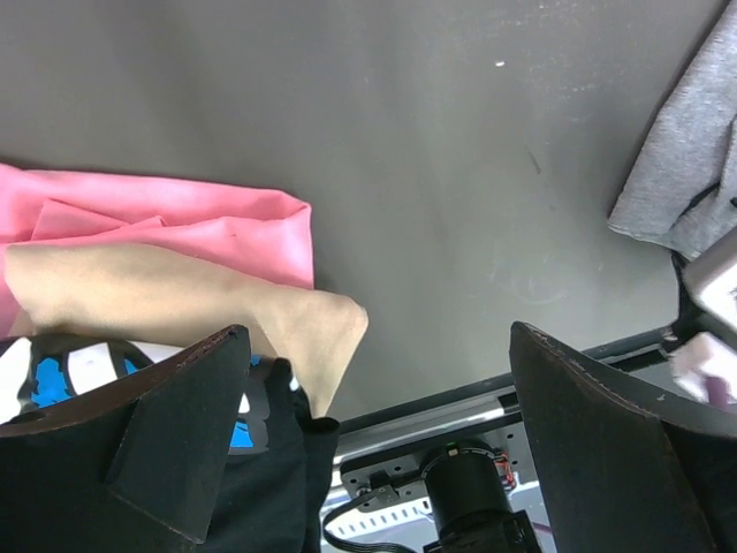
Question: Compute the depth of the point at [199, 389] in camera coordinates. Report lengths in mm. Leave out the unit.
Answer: 110

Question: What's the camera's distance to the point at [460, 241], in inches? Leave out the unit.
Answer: 11.1

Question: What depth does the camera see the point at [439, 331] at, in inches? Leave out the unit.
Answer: 12.6

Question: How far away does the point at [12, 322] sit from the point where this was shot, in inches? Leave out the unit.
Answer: 9.1

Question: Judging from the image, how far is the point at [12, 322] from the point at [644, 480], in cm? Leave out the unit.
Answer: 28.3

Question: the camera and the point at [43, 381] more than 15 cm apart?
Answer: Yes.

